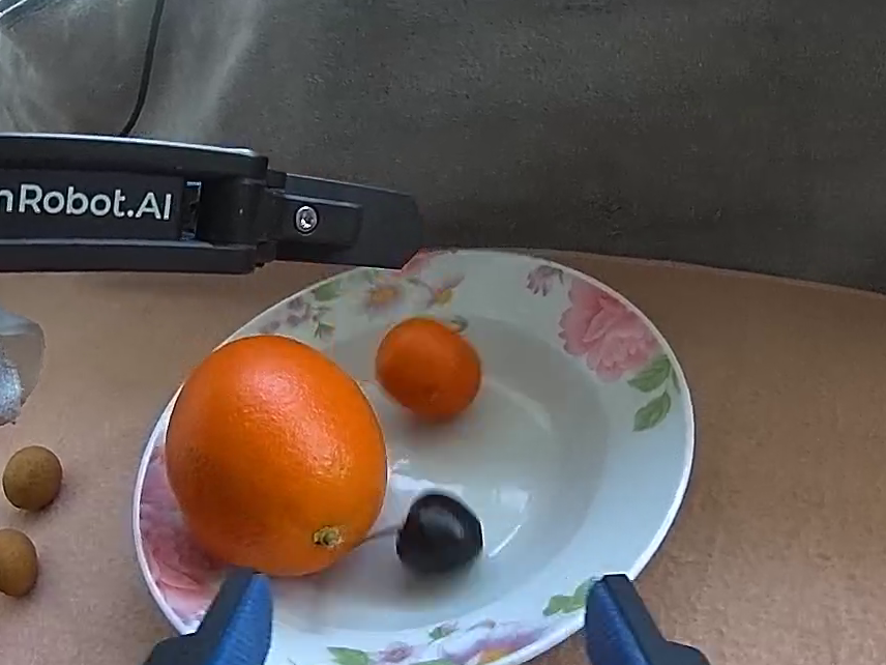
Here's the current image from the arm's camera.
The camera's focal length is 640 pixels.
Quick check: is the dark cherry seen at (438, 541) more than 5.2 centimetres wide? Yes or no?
no
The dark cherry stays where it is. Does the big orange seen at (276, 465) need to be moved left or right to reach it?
right
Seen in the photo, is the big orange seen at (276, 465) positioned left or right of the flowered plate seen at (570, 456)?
left
